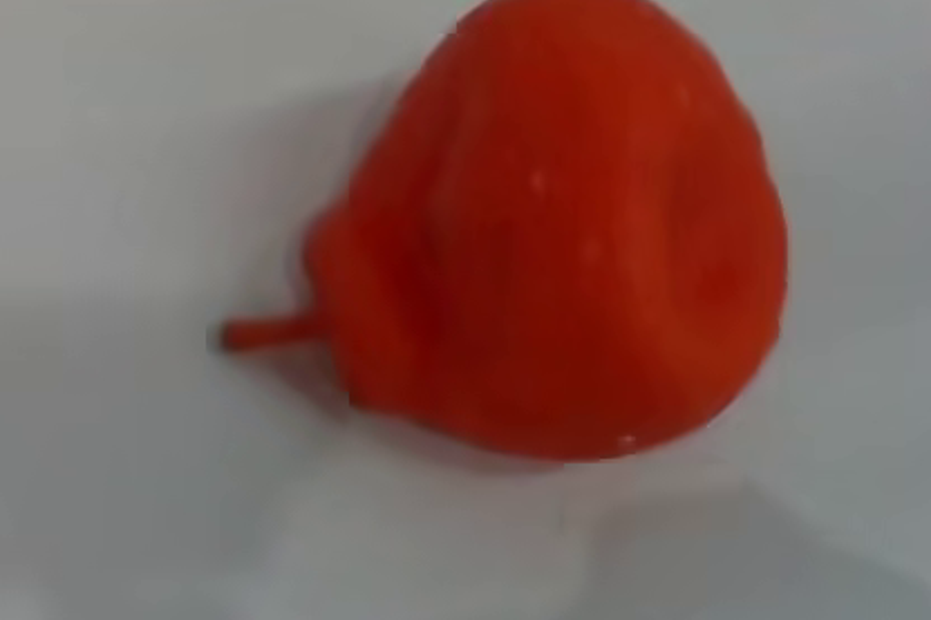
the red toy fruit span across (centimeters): 8.0
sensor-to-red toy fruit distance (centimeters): 22.0
